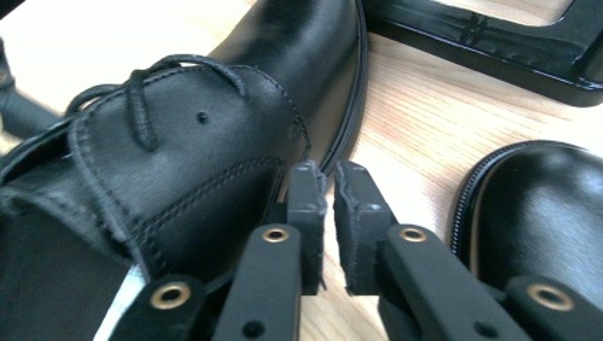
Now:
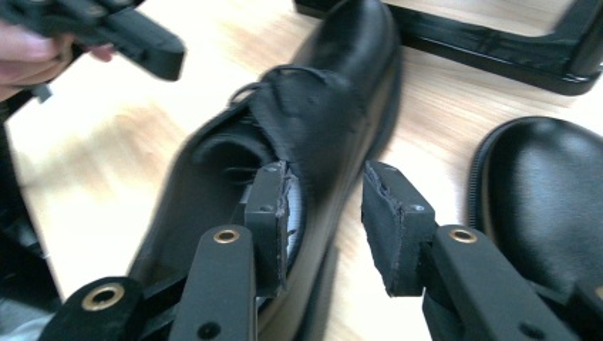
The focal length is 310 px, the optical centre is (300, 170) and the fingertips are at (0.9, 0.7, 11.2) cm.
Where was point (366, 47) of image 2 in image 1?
[315, 34]
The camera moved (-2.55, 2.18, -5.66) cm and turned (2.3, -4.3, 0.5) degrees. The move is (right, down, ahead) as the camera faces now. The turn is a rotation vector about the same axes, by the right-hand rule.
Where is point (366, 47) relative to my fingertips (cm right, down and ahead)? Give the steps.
Match in image 1: (315, 34)
Lens distortion: small
With the camera's turn undone = (315, 34) rotated by (-2.3, 4.3, -0.5) degrees = (337, 48)
Parallax in x = 337 - 366 = -29 px
Pixels from centre = 337 - 300 = 37 px
Depth = (focal length × move right - pixels from centre × move ahead) / parallax = (310 × (-2.55) - 37 × (-5.66)) / (-29) = (-790.5 - (-209.42)) / (-29) = -581.08 / (-29) = 20.0 cm
Right of the camera = (x - centre x) × depth / focal length = (366 - 300) × 20.0 / 310 = 4.3 cm
Down from the camera = (y - centre y) × depth / focal length = (47 - 170) × 20.0 / 310 = -7.9 cm
From the fingertips = (right, down, depth) - fingertips = (4.3, -7.9, 20.0) - (0.9, 0.7, 11.2) = (3.4, -8.6, 8.8) cm
Between the fingers? no
